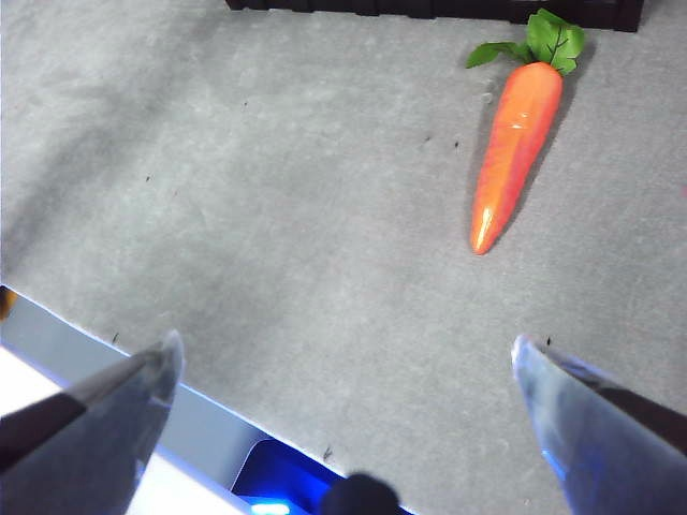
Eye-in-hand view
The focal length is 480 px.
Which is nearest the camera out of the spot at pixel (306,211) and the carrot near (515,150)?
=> carrot near (515,150)
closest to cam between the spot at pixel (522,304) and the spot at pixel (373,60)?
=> spot at pixel (522,304)
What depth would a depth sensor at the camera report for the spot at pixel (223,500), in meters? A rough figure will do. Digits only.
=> 0.34
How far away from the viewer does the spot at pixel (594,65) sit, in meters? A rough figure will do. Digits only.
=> 0.37
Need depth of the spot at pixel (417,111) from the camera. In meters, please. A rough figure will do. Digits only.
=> 0.40
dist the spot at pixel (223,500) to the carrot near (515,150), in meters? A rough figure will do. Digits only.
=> 0.32
